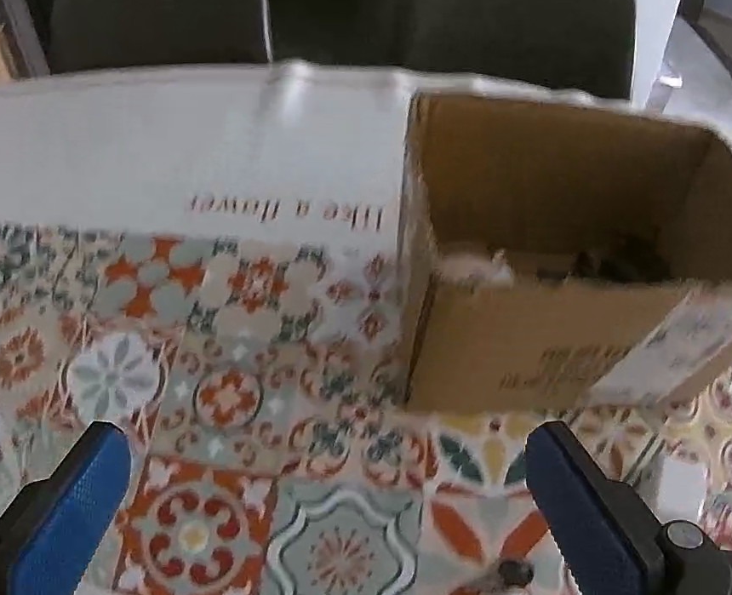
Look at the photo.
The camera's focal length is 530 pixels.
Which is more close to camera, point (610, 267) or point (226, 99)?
point (610, 267)

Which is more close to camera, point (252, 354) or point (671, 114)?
point (252, 354)

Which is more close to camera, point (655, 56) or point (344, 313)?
point (344, 313)

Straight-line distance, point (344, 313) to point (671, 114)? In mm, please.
2210 mm

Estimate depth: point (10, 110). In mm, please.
576 mm

